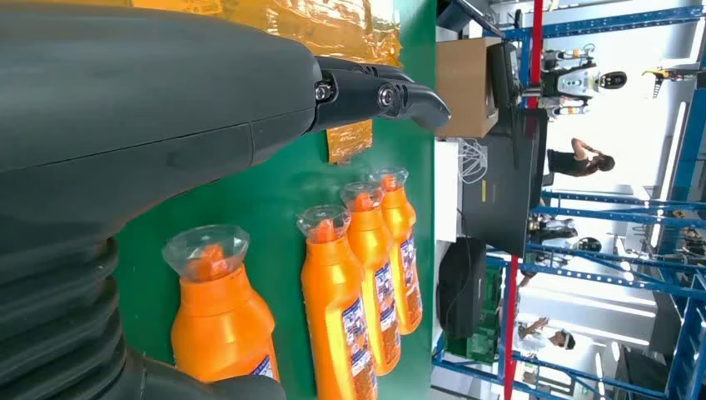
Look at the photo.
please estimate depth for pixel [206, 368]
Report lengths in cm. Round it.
Depth: 26 centimeters.
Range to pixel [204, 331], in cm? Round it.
About 27 centimeters.
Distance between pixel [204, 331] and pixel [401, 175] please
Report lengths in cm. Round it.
Roughly 36 centimeters.
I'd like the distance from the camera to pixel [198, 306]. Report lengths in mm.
265 millimeters from the camera.
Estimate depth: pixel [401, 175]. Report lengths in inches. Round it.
Close to 22 inches.
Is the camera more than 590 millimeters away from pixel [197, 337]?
Nope
